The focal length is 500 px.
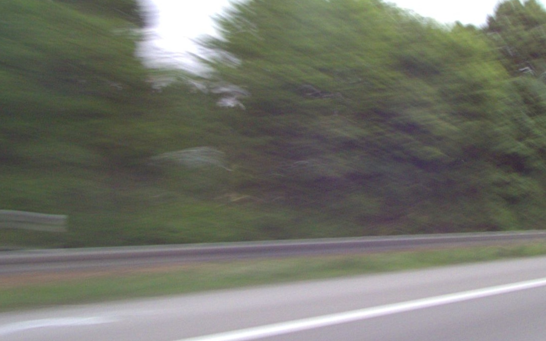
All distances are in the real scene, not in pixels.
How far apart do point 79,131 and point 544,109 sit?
70.8 feet

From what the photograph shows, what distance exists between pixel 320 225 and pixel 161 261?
806 centimetres

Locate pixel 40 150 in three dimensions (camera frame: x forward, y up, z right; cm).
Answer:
(1187, 40, -513)

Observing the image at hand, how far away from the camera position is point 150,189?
13874 mm

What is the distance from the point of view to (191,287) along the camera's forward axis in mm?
8754

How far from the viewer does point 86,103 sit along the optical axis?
1284 cm

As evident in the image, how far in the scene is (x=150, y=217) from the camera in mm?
12994

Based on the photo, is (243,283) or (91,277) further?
(91,277)

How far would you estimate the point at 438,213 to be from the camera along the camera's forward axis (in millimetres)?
19122

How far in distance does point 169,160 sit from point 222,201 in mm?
1759

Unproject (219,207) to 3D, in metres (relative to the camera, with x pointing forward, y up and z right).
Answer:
(14.03, -1.01, -1.45)

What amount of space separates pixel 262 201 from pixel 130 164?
15.9 ft

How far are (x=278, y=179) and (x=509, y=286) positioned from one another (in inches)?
325

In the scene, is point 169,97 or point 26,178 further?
point 169,97

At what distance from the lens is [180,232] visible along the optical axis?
14926 mm

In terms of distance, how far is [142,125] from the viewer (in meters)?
14.4

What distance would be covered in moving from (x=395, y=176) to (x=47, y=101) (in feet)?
38.7

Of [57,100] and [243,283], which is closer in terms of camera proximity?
[243,283]

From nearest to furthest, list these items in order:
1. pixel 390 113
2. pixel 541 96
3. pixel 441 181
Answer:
pixel 390 113 < pixel 441 181 < pixel 541 96

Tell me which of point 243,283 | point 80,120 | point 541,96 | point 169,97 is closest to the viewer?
point 243,283

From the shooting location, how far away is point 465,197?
2132 centimetres

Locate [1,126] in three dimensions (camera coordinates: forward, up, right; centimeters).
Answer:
(1179, 89, -588)

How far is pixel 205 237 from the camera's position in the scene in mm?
13638
